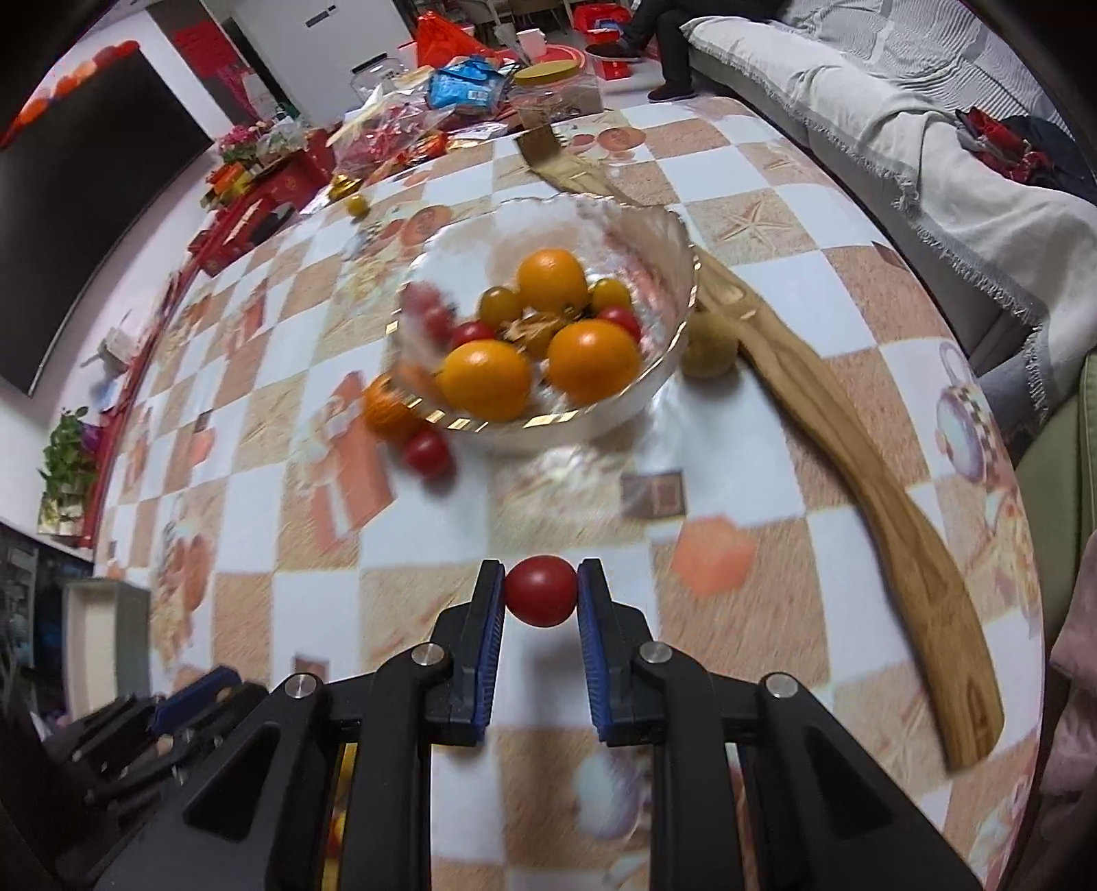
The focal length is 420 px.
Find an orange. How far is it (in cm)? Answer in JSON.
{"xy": [592, 357], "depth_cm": 14.8}
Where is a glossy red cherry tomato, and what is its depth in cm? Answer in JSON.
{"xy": [542, 586], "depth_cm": 11.1}
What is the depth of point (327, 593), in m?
0.177
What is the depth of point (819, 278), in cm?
16.4
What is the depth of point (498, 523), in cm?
16.8
